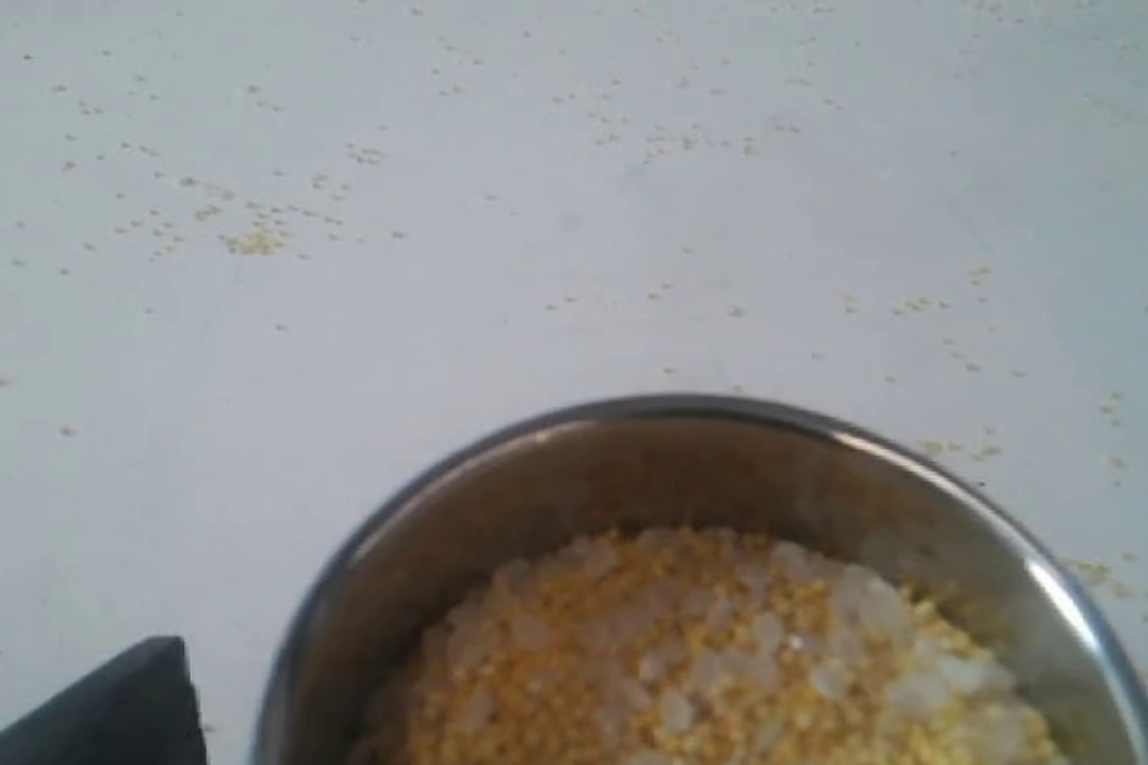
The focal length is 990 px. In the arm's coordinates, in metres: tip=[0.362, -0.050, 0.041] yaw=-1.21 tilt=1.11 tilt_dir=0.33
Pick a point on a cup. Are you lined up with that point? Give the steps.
Cup: at (531, 456)
Going straight down, the gripper lands at: (580, 707)
Error right in the picture ≈ -0.007 m
Error up in the picture ≈ 0.004 m
Picture right, in the arm's axes = (cos(yaw), sin(yaw)) = (cos(-1.21), sin(-1.21)) = (0.353, -0.936)
Picture up, in the arm's axes = (-sin(yaw), cos(yaw)) = (0.936, 0.353)
Move = error right × picture right + error up × picture up = -0.007 × (0.353, -0.936) + 0.004 × (0.936, 0.353) = (0.001, 0.008) m
Goal = tip + move = (0.362, -0.050) + (0.001, 0.008) = (0.363, -0.042) m
Length of the move = √(0.001² + 0.008²) = 0.008 m
Lined up (within 0.02 m)? 0.008 < 0.02, so yes
